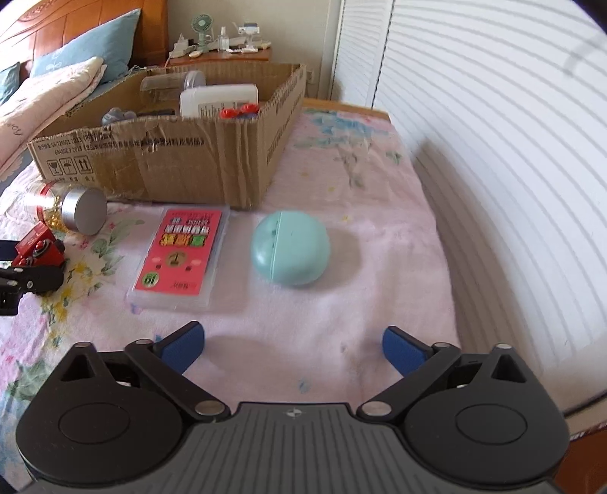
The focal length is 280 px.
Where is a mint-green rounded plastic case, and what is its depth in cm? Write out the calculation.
Position in the image: (290, 247)
Opposite edges: (250, 247), (330, 250)
Size in the image = sqrt((330 - 250)^2 + (250 - 247)^2) = 80 px
True size: about 5.2 cm
Distance from the camera = focal length * true size / size in the image = 280 * 5.2 / 80 = 18.2 cm
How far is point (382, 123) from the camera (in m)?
0.361
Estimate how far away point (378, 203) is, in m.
0.233
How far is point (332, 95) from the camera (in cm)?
129.6
